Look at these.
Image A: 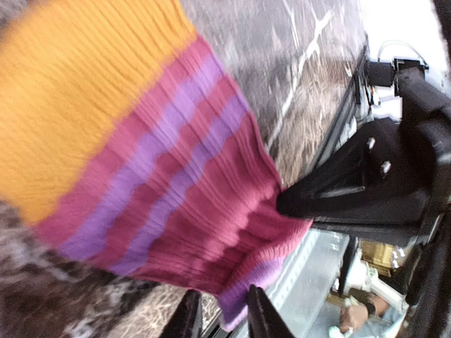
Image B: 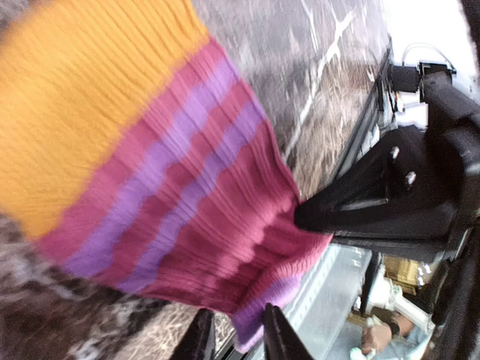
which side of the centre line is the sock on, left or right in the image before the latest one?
left

